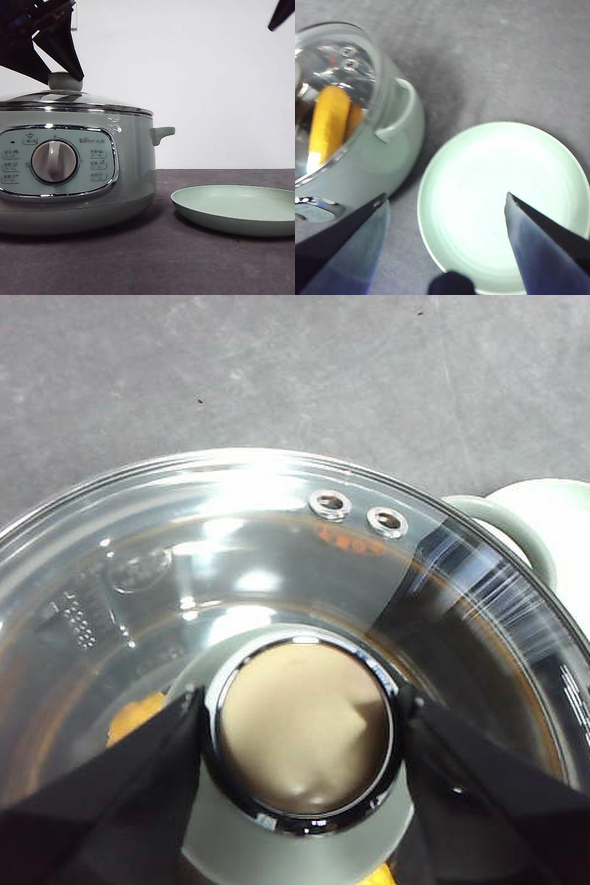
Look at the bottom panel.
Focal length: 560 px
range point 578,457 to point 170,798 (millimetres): 455
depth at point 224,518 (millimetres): 214
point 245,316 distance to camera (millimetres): 476
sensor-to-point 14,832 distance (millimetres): 60
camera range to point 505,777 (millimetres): 87
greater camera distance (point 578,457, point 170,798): point 578,457
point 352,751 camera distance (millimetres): 118
